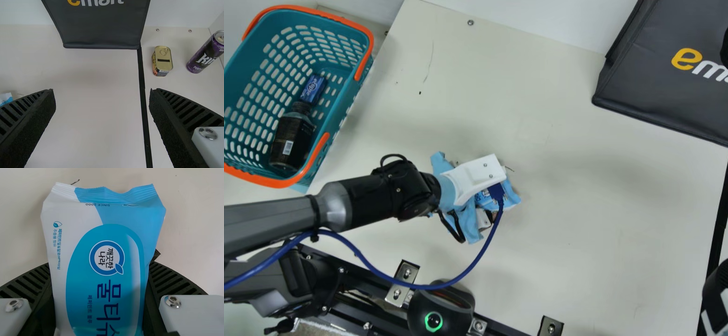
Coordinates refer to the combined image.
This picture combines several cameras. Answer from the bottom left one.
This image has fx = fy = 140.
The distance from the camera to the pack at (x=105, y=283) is 81 mm.
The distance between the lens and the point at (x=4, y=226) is 134 mm.
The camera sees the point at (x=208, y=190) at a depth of 141 mm.
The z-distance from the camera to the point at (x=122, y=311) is 83 mm.
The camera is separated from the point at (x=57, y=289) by 81 mm.
